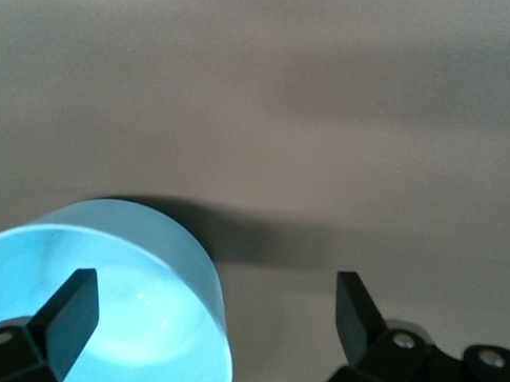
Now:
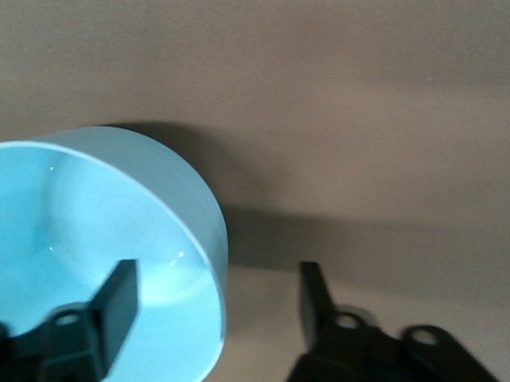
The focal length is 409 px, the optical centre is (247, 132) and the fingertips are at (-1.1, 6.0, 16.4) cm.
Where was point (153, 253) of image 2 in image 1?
[150, 311]
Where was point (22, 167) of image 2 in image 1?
[20, 252]
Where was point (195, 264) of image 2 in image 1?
[192, 316]
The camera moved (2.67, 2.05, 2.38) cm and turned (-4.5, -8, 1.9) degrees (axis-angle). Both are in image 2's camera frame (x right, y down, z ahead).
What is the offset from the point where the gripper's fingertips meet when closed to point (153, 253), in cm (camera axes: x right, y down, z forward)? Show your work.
Match in image 1: (150, 311)
Lens distortion: small
With the camera's turn undone = (150, 311) rotated by (4.5, 8, -1.9) degrees = (216, 273)
Shift in x = 216 - 153 = 63 px
Pixels from centre = 216 - 247 = -31 px
Depth = (focal length · move right - pixels from centre · move ahead) / shift = (409 · 2.67 - (-31) · 2.38) / 63 = (1092.03 - (-73.78)) / 63 = 1165.81 / 63 = 18.5 cm
Right of the camera = (x - centre x) · depth / focal length = (153 - 247) · 18.5 / 409 = -4.3 cm
Down from the camera = (y - centre y) · depth / focal length = (253 - 132) · 18.5 / 409 = 5.5 cm
From the fingertips = (right, down, depth) - fingertips = (-4.3, 5.5, 18.5) - (-1.1, 6.0, 16.4) = (-3.2, -0.5, 2.1) cm
If I closed now, would that point be between the fingertips? no
